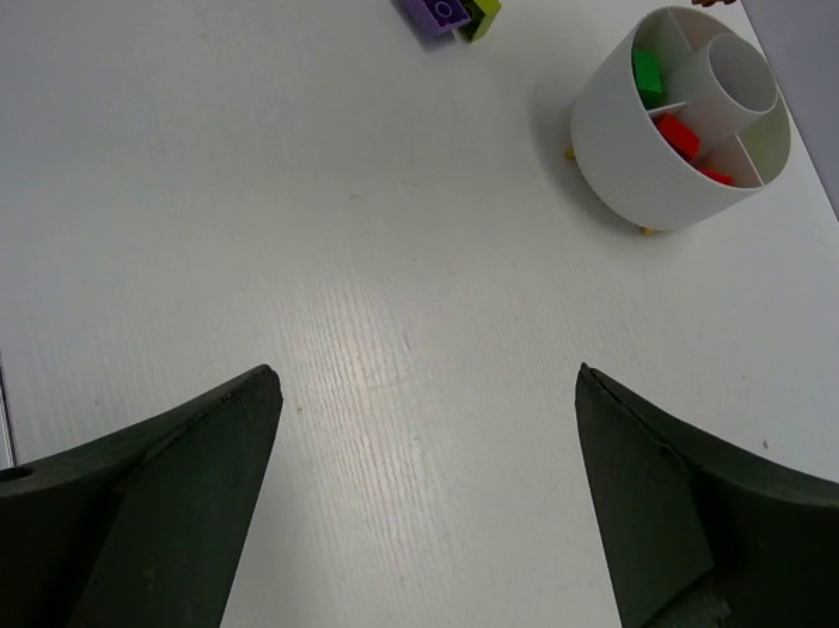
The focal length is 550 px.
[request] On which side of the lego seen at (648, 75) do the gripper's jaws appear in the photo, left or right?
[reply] left
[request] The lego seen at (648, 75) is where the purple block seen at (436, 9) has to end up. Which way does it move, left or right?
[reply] right
